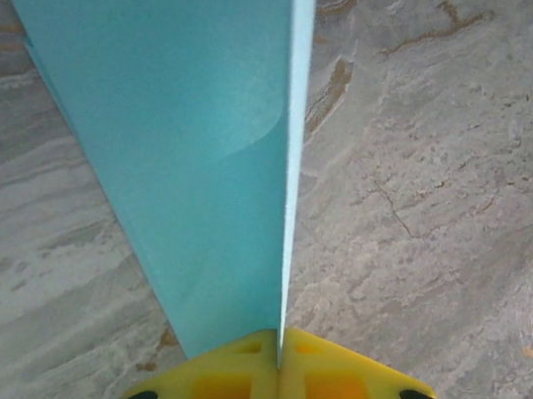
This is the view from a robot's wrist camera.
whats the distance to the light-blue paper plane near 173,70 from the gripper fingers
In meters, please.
Approximately 0.071 meters

